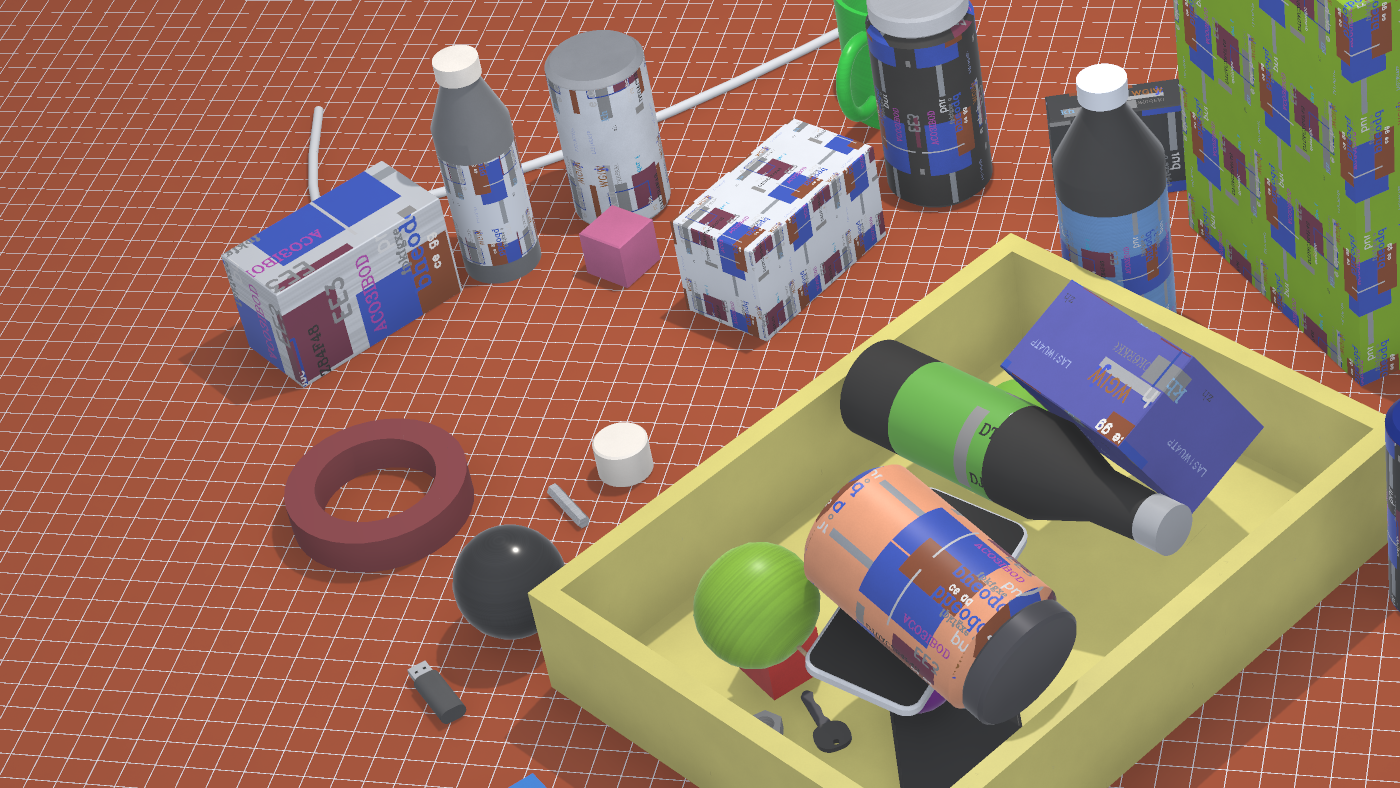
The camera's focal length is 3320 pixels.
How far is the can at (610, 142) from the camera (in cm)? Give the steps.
Physical size ≈ 11.9 cm
Edges: (588, 31), (623, 208)
Size in the image = √((623 - 588)² + (208 - 31)²) = 180 px
Depth = focal length · physical size / size in the image = 3320 · 11.9 / 180 = 219.5 cm
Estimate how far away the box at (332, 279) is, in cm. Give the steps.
Physical size ≈ 14.9 cm
Edges: (245, 331), (442, 215)
Size in the image = √((442 - 245)² + (331 - 215)²) = 229 px
Depth = focal length · physical size / size in the image = 3320 · 14.9 / 229 = 216.0 cm
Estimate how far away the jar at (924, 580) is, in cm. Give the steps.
Physical size ≈ 15.1 cm
Edges: (831, 500), (1047, 686)
Size in the image = √((1047 - 831)² + (686 - 500)²) = 285 px
Depth = focal length · physical size / size in the image = 3320 · 15.1 / 285 = 175.9 cm
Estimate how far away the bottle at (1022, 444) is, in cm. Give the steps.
Physical size ≈ 5.9 cm
Edges: (994, 502), (1040, 408)
Size in the image = √((1040 - 994)² + (502 - 408)²) = 105 px
Depth = focal length · physical size / size in the image = 3320 · 5.9 / 105 = 186.6 cm
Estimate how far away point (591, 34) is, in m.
2.191
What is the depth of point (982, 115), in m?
2.165
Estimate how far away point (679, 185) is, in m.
2.255
